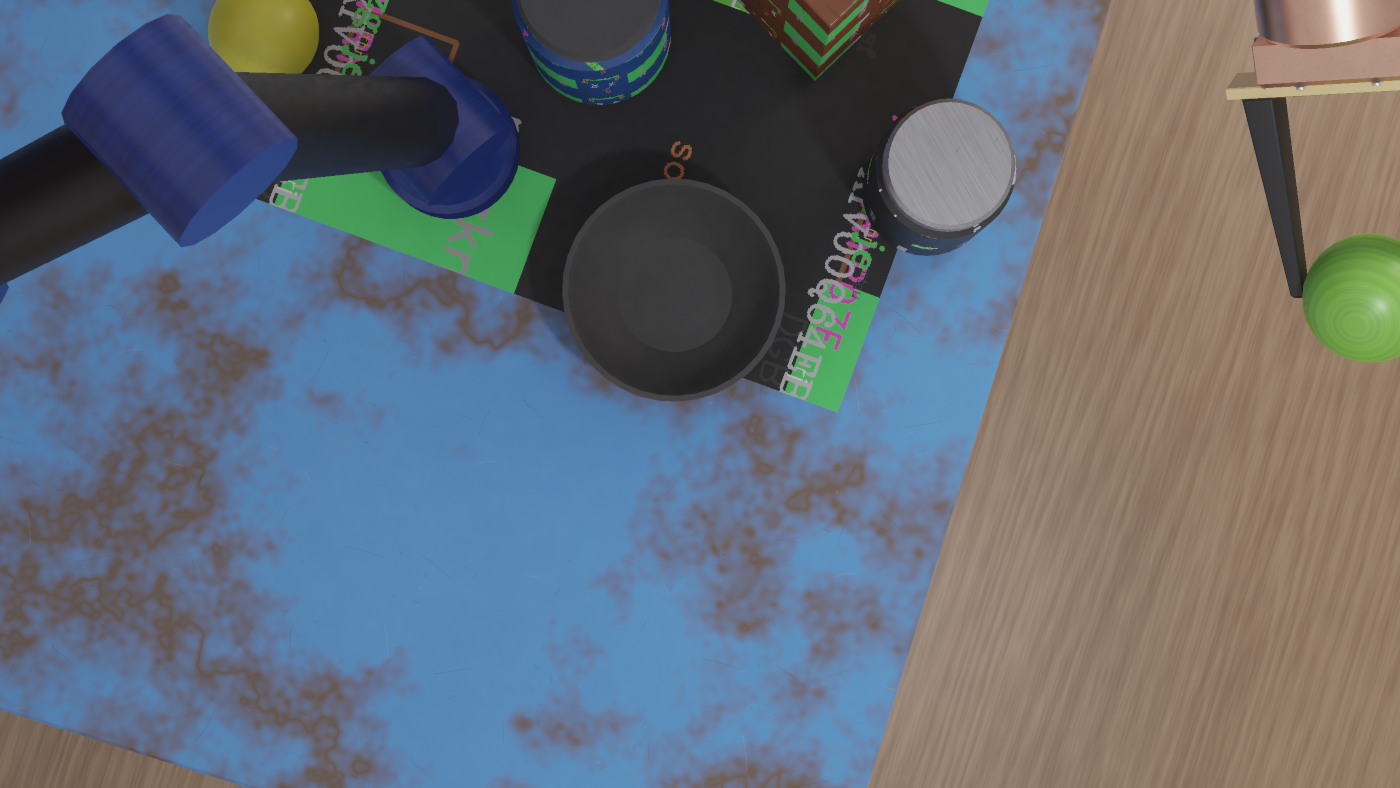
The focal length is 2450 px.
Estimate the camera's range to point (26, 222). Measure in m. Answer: About 0.89 m
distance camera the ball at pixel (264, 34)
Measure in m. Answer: About 1.24 m
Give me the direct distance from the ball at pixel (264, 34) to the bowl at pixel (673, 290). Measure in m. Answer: About 0.25 m
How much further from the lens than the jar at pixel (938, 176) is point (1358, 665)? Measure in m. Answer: About 0.87 m
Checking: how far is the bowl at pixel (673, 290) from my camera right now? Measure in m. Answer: About 1.29 m
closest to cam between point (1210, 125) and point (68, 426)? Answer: Point (68, 426)
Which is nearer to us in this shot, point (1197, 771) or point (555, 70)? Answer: Point (555, 70)
